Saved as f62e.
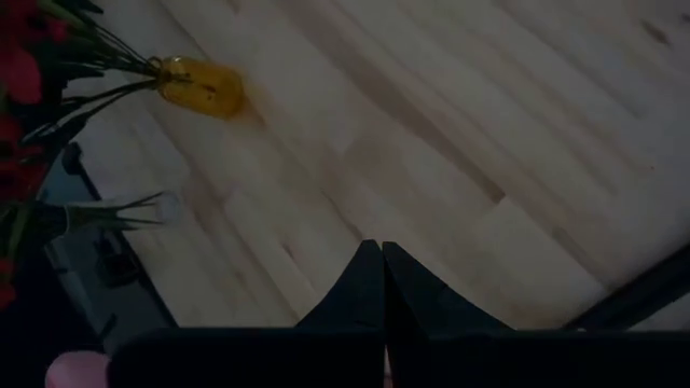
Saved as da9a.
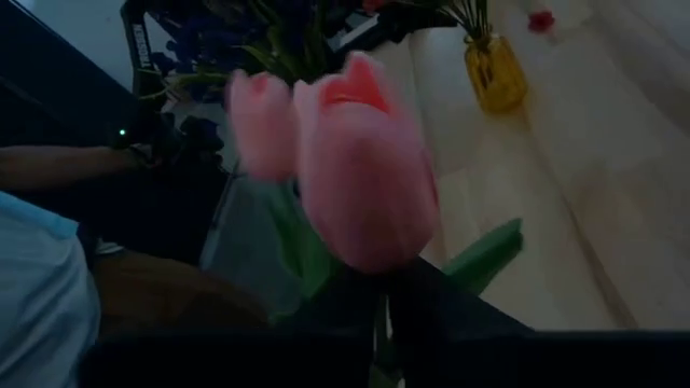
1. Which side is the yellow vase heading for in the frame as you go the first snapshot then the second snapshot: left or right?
Right
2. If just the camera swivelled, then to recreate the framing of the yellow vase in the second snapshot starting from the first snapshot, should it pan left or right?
Left
